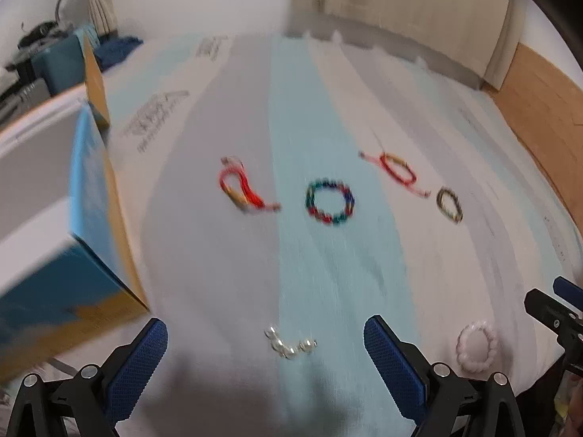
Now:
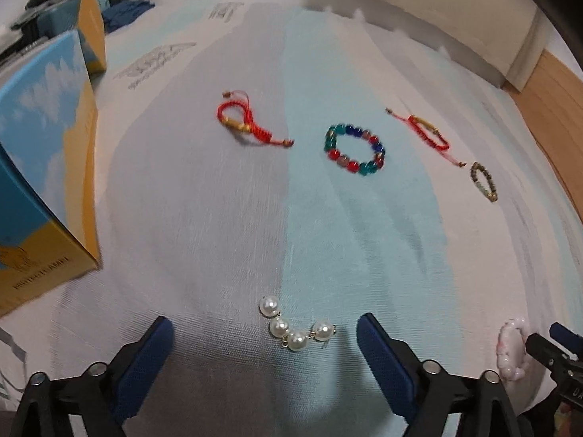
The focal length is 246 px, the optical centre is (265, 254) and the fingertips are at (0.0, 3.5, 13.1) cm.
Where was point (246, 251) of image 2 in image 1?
[253, 294]
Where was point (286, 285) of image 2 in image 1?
[281, 315]
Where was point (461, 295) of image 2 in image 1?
[419, 310]
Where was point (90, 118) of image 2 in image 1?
[113, 185]
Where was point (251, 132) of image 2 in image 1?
[248, 200]
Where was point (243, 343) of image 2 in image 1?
[256, 356]
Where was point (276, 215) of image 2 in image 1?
[271, 267]
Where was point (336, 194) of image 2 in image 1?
[314, 244]
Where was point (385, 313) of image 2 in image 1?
[353, 330]
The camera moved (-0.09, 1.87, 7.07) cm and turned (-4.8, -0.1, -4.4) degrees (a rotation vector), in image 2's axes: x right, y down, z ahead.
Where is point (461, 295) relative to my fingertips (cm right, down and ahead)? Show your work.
Same point in image 1: (419, 310)
Lens distortion: too large to triangulate
Depth ≈ 15.0 cm
Right of the camera ≈ 16.0 cm
Down from the camera ≈ 3.4 cm
From the fingertips = (right, down, depth) - fingertips = (16.0, 3.4, 15.0) - (0.0, 3.5, 13.1) = (16.0, -0.1, 1.9) cm
Between the fingers? no
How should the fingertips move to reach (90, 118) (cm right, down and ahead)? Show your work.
Same point in image 1: (113, 185)
Lens distortion: too large to triangulate
Depth ≈ 17.5 cm
Right of the camera ≈ -18.1 cm
Down from the camera ≈ -14.1 cm
From the fingertips = (right, down, depth) - fingertips = (-18.1, -14.1, 17.5) - (0.0, 3.5, 13.1) = (-18.1, -17.6, 4.4) cm
Between the fingers? no
